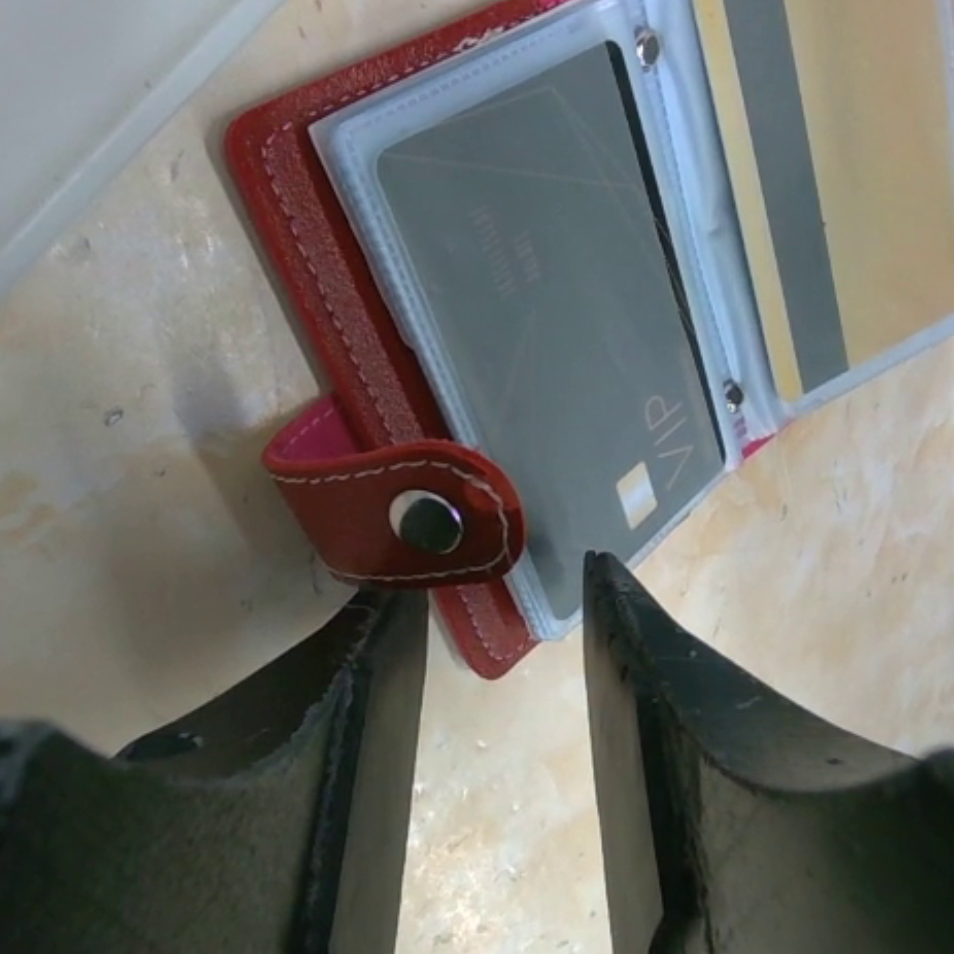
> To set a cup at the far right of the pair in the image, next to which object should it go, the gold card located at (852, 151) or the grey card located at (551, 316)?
The gold card.
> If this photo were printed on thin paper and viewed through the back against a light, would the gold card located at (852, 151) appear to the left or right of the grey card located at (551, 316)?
Left.
